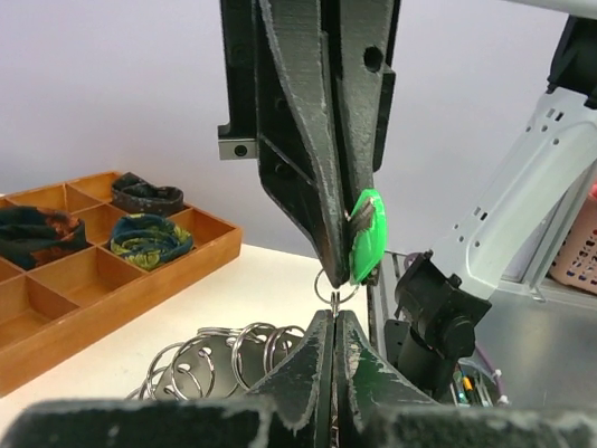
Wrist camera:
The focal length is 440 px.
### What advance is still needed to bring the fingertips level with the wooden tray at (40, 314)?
0.173 metres

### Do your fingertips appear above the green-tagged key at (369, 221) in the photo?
Nope

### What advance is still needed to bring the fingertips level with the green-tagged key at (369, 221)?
0.011 metres

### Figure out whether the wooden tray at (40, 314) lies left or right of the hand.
Left

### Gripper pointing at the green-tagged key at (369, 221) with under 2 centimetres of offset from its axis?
Nope

